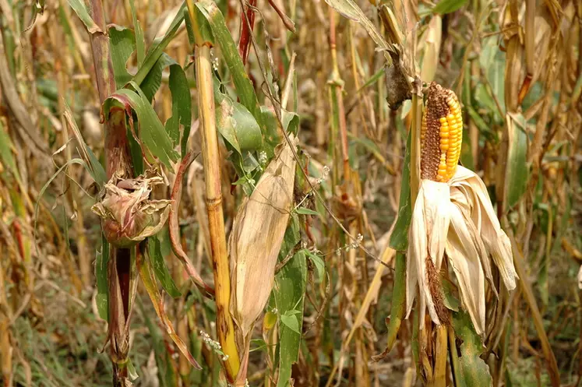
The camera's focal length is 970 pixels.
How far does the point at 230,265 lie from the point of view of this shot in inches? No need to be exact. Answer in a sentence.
The estimated depth of the point at 230,265 from the camera is 42 inches.
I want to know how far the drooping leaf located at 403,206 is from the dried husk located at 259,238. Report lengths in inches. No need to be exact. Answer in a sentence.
The 3D distance between the drooping leaf located at 403,206 and the dried husk located at 259,238 comes to 7 inches.
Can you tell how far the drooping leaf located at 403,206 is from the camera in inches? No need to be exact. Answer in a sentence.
The camera is separated from the drooping leaf located at 403,206 by 44 inches.
